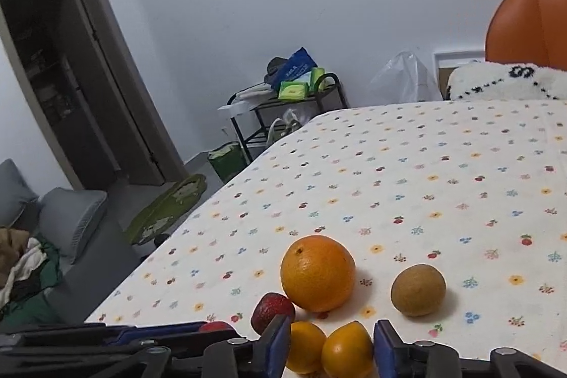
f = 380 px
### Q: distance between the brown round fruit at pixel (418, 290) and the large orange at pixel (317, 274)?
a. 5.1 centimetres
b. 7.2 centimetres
a. 5.1 centimetres

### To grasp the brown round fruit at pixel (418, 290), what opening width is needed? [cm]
2.7 centimetres

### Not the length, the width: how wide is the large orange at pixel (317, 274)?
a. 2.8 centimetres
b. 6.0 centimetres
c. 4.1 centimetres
c. 4.1 centimetres

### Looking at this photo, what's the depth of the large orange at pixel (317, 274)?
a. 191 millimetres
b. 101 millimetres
a. 191 millimetres

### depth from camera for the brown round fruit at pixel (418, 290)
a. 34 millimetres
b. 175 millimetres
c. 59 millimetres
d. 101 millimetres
b. 175 millimetres

